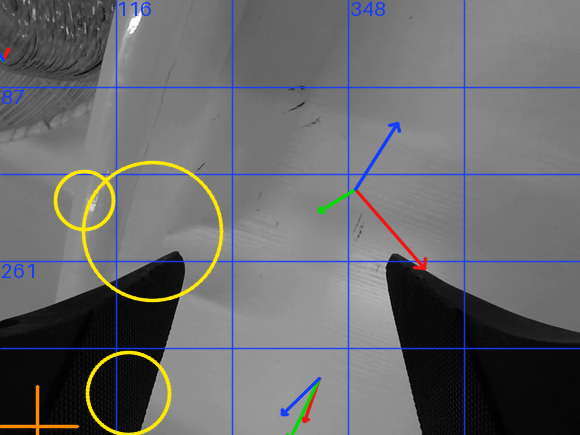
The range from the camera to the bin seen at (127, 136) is one hundred sixteen millimetres.
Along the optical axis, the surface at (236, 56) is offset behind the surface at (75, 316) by one hundred forty millimetres.
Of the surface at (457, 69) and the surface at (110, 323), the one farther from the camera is the surface at (457, 69).
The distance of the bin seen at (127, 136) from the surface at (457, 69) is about one hundred seventy-five millimetres.
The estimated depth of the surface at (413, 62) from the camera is two hundred one millimetres.
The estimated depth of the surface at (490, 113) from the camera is two hundred one millimetres.
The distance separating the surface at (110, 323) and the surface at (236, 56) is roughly one hundred eighty-two millimetres.
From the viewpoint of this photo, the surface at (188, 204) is two hundred sixty-four millimetres away.
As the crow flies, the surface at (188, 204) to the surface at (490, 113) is two hundred eight millimetres.
